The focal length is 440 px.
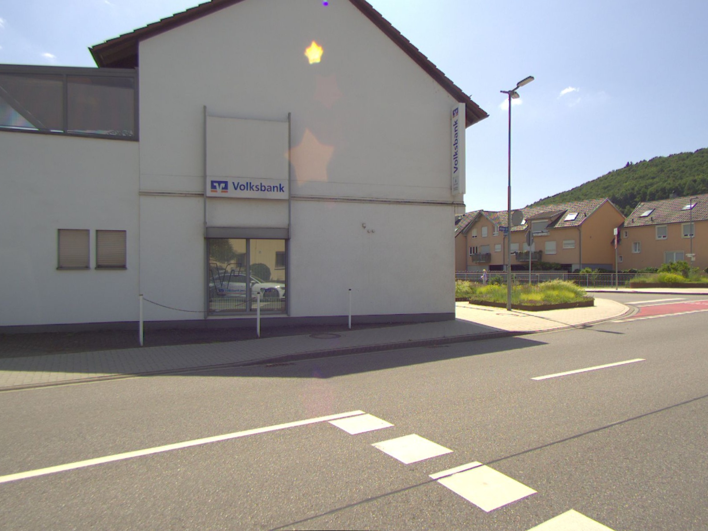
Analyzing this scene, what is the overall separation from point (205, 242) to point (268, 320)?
8.32ft

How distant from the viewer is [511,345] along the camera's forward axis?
9.09 metres

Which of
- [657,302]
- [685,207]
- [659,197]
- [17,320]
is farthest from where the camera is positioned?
[659,197]

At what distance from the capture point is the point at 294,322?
1162 centimetres

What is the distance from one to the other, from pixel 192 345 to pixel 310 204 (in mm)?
4980

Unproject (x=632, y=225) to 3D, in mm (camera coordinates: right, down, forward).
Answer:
(32813, -4543, 53401)

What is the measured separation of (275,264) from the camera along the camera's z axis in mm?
12292

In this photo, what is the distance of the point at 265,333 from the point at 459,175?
6.96 m

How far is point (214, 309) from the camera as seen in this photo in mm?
11028

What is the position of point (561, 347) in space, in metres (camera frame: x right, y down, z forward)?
(4.15, 1.58, 8.98)

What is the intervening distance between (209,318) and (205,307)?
0.91ft

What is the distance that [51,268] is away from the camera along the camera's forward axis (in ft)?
32.4

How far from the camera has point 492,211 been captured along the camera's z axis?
215 feet

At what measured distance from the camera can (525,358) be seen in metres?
7.80

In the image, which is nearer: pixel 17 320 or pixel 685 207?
pixel 17 320

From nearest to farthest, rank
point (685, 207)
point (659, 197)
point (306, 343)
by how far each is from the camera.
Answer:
point (306, 343) < point (685, 207) < point (659, 197)

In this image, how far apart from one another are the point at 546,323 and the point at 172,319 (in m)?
10.2

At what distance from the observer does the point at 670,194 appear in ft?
176

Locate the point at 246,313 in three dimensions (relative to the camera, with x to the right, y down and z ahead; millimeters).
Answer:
(-2834, 1222, 11255)

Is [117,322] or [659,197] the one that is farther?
[659,197]

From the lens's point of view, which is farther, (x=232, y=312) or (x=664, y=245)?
(x=664, y=245)

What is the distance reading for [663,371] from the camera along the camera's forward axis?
6.70 meters

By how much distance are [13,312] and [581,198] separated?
200 ft
